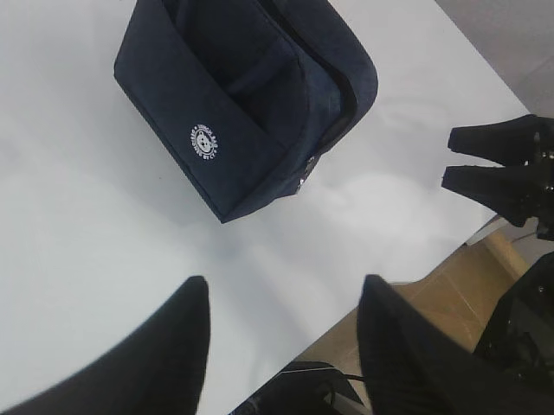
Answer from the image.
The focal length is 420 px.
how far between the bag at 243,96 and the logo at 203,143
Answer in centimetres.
7.7
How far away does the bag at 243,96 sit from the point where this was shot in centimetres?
39.4
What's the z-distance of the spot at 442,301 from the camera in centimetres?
143.7
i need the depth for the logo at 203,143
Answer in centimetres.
44.2
